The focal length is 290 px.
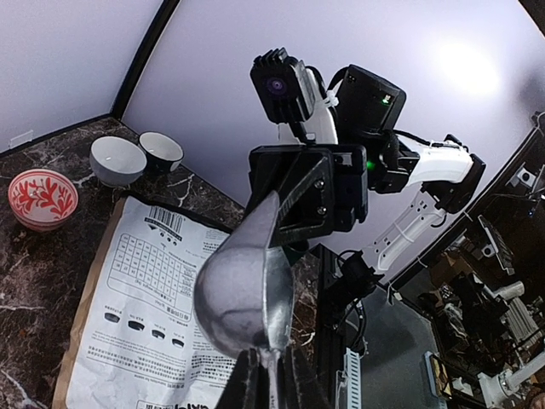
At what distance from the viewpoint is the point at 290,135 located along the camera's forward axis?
232 mm

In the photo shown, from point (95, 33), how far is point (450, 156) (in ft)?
2.35

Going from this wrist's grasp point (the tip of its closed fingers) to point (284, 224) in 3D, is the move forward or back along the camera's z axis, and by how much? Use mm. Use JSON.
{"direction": "forward", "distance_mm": 116}

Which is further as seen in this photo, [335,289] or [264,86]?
[335,289]

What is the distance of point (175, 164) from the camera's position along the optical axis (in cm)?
62.9

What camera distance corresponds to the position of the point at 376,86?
0.24 meters

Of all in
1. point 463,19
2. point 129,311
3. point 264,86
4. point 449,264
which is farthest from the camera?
point 449,264

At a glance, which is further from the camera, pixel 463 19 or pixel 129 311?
pixel 463 19

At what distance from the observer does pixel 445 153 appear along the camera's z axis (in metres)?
0.38

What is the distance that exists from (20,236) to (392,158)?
516 millimetres

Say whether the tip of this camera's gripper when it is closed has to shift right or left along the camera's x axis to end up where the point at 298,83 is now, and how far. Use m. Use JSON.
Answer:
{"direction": "right", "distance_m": 0.020}

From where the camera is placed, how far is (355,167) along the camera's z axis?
221 mm

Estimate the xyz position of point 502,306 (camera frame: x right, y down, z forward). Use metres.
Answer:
(3.109, 1.317, 2.788)

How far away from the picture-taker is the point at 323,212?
0.709 ft

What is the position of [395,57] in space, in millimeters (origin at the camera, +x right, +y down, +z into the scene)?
(317, -360, 602)

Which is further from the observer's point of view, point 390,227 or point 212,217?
point 212,217

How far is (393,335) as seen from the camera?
0.71m

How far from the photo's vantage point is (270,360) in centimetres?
8.1

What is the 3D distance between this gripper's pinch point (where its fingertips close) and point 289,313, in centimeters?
5.0

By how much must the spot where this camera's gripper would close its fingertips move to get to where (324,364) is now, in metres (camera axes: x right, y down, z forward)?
(0.112, 0.252, 0.408)

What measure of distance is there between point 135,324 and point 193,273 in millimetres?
117

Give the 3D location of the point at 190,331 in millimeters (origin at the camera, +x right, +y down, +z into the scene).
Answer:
(-90, 151, 321)

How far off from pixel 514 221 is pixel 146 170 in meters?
1.05

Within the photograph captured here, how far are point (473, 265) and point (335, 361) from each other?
4.12 meters

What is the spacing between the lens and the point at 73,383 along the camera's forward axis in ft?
0.67

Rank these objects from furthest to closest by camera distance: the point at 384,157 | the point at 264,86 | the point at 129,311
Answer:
the point at 384,157
the point at 129,311
the point at 264,86

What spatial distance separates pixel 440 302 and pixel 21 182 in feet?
12.29
